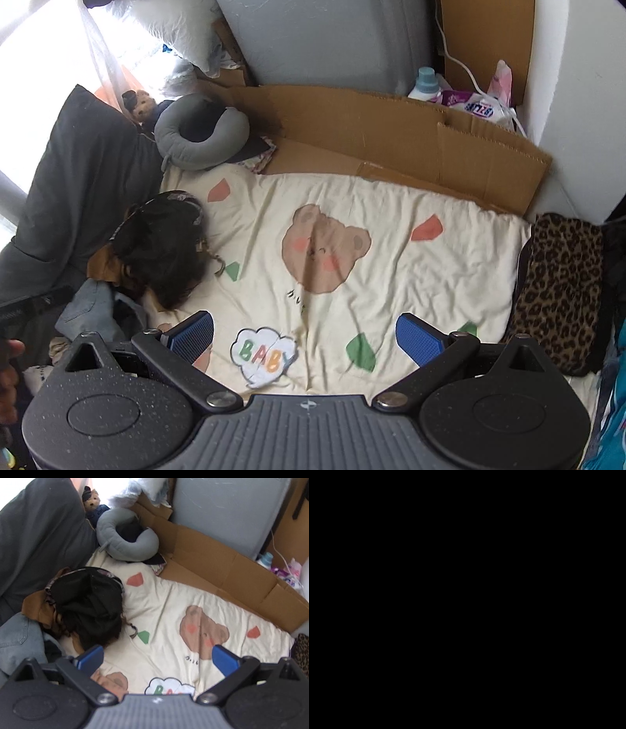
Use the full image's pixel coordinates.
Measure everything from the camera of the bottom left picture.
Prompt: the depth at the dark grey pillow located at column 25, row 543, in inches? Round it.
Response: About 17 inches from the camera.

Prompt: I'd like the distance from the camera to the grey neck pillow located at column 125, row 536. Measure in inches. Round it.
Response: Estimated at 28 inches.

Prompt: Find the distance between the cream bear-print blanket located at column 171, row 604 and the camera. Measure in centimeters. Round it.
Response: About 70 centimeters.

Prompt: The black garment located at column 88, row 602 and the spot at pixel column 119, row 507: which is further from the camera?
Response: The spot at pixel column 119, row 507 is further.

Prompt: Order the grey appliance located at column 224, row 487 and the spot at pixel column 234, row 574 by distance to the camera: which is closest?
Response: The grey appliance located at column 224, row 487, by the look of it.

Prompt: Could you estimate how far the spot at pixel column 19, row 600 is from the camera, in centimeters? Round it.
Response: About 48 centimeters.

